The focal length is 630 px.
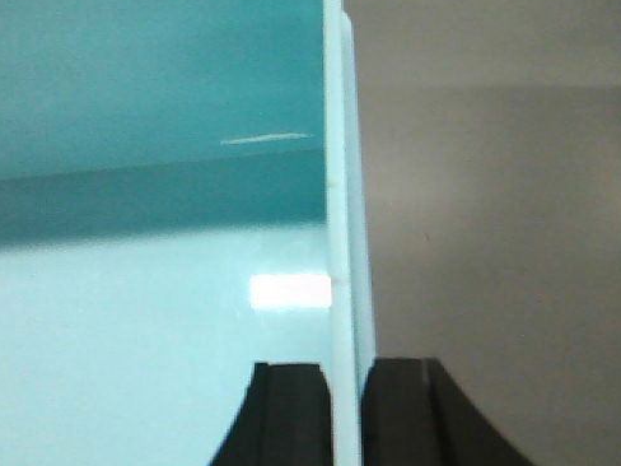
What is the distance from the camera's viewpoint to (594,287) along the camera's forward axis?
1366mm

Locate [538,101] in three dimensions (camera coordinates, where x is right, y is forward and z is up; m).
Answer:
(0.624, 1.701, 0.361)

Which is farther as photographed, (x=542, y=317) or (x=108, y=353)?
(x=542, y=317)

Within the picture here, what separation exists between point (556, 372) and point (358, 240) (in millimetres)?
1251

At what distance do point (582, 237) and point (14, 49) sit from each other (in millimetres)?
1425

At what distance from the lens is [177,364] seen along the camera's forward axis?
22.0 centimetres

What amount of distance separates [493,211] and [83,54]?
1392 mm

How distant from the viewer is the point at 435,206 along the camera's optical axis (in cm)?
153.5

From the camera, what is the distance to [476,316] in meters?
1.355

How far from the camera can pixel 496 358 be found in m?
1.298

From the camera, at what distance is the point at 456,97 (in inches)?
68.83

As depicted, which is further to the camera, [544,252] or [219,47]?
[544,252]

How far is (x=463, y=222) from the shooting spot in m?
1.504

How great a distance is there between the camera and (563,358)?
1.283 m

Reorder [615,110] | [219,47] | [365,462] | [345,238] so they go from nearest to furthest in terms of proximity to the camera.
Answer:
1. [365,462]
2. [345,238]
3. [219,47]
4. [615,110]

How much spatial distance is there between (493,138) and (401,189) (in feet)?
0.967

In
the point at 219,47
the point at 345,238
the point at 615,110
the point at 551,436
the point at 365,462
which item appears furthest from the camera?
the point at 615,110

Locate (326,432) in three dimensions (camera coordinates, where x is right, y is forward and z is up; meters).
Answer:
(0.002, 0.094, -0.030)

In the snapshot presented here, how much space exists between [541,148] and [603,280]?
401mm

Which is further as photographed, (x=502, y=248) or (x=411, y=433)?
(x=502, y=248)

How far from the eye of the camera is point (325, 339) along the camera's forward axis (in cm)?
21.9

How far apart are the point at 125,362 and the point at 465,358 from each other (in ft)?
3.865

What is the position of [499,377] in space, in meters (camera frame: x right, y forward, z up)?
(0.387, 1.277, -0.296)
